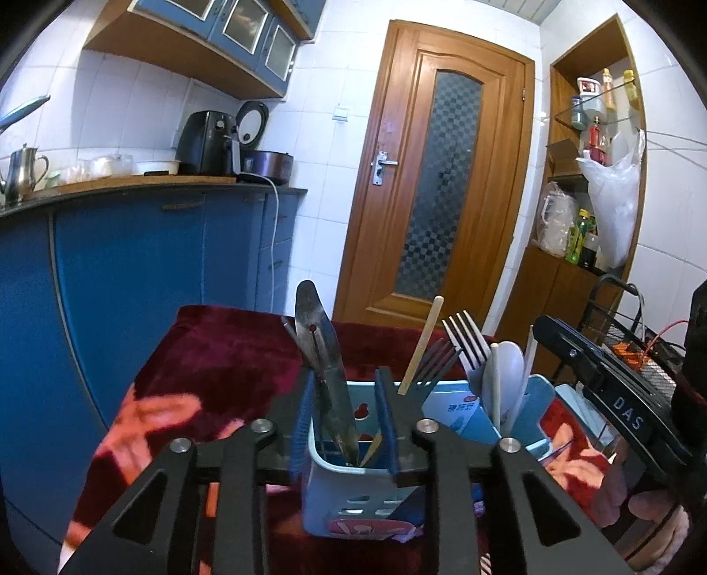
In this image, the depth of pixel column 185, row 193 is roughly 562 millimetres.
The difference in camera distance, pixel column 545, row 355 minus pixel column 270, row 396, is 557 millimetres.
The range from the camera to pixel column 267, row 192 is 993 millimetres.
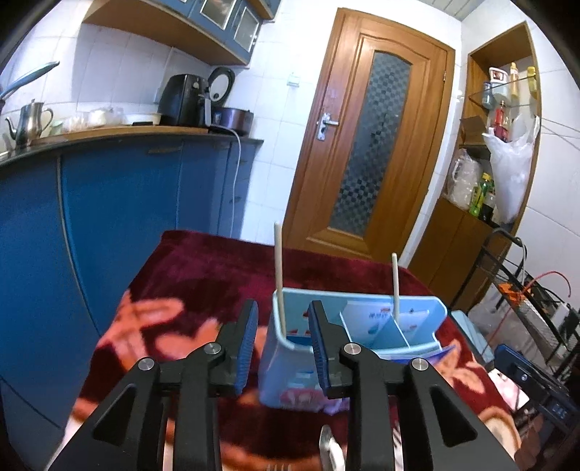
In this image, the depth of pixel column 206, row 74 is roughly 1126 millimetres.
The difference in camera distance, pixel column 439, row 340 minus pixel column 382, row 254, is -1159 millimetres.
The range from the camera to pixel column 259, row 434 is 146 millimetres.
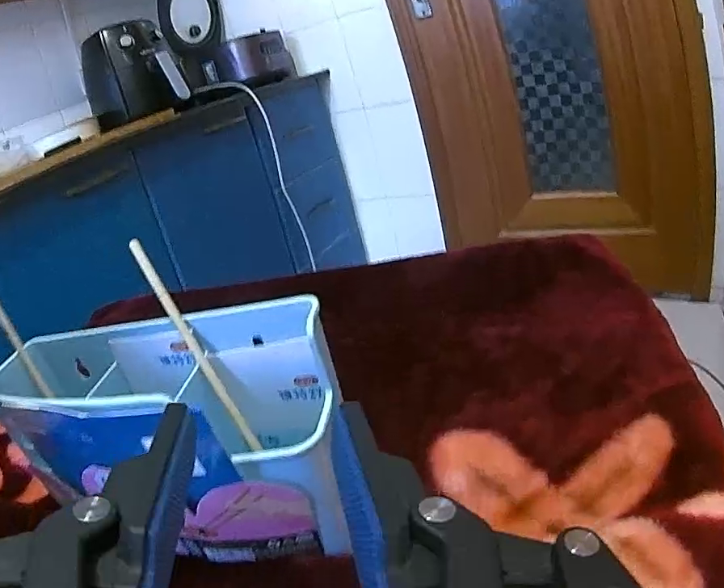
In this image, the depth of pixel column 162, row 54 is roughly 1042 millimetres.
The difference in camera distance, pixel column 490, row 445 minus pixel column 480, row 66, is -969 millimetres.
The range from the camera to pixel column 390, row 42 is 1311 millimetres.
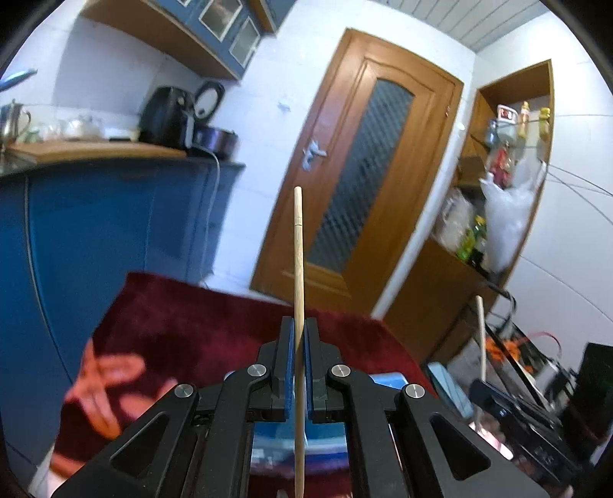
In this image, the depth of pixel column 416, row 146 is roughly 1192 millimetres.
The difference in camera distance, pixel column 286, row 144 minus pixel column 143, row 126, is 552 millimetres.
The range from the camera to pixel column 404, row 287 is 1321 millimetres.
